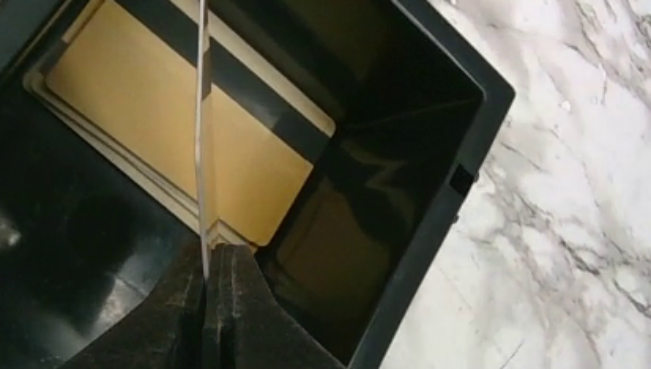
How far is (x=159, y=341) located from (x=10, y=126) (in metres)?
0.133

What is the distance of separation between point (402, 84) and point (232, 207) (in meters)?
0.067

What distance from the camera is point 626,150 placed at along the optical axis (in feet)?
1.172

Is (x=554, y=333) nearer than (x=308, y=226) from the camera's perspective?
No

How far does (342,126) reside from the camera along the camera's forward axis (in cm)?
24.6

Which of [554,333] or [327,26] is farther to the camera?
[554,333]

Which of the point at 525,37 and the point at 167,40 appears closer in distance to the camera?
the point at 167,40

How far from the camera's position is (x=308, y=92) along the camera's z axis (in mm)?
242

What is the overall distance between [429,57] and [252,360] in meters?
0.128

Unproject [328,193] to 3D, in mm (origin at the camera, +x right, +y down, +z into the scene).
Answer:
(0, 3, 228)

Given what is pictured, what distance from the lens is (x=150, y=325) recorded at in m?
0.094

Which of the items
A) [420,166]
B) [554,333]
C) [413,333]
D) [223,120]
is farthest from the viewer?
[554,333]

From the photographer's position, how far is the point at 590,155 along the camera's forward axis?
0.342 metres

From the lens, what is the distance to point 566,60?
33.8cm

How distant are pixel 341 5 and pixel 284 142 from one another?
0.059 m

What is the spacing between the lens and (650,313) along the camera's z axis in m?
0.357

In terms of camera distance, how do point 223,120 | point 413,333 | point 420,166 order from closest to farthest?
point 420,166 → point 223,120 → point 413,333

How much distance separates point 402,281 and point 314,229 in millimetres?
51

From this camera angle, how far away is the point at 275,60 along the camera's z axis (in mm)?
235

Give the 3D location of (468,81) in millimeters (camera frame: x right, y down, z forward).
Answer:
(39, -28, 193)

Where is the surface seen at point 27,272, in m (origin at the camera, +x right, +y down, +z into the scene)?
(-0.089, 0.026, 0.195)

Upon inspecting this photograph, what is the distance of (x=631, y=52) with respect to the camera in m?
0.365

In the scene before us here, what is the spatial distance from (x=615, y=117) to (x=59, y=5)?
29.6 centimetres
